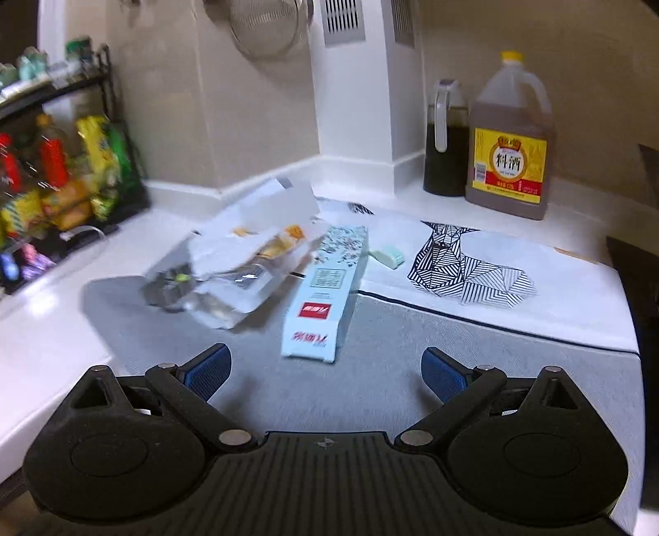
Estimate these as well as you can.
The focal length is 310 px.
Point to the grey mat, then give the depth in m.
[371, 371], 0.196 metres

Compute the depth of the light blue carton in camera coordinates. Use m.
0.232 metres

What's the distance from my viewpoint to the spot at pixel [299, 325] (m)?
0.210 metres

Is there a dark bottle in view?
yep

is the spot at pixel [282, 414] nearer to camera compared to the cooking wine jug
yep

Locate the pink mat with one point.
pink mat not visible

